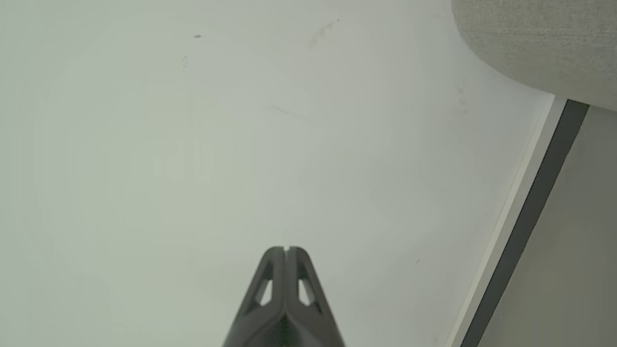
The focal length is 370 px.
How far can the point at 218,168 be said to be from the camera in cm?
57.1

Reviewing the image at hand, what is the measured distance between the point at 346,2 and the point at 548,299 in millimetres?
579

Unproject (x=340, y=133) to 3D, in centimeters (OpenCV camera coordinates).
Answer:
(4.5, -5.9, 57.0)

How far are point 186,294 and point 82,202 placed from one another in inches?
9.38

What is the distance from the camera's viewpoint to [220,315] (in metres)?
0.660

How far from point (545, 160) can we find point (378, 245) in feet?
0.980

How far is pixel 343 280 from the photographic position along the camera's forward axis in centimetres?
65.6

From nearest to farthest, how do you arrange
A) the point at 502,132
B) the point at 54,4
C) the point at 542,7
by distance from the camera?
1. the point at 542,7
2. the point at 54,4
3. the point at 502,132

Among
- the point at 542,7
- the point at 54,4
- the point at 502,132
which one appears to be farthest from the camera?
the point at 502,132

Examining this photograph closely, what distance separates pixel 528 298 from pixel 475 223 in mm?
185

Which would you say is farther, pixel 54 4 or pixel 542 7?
pixel 54 4

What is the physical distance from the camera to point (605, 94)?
256 millimetres

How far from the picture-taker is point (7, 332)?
63.4 cm

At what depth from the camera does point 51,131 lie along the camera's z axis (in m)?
0.529

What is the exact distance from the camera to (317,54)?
21.03 inches

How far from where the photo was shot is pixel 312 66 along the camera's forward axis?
0.539m

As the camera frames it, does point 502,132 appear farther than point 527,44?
Yes

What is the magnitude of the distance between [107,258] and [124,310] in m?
0.117

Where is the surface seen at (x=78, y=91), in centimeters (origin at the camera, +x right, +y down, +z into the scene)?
(-32.8, -11.6, 51.7)

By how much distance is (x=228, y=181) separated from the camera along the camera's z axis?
1.901 ft

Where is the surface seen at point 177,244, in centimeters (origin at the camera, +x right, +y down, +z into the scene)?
(-23.0, 12.1, 60.7)

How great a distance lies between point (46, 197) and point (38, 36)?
0.239m
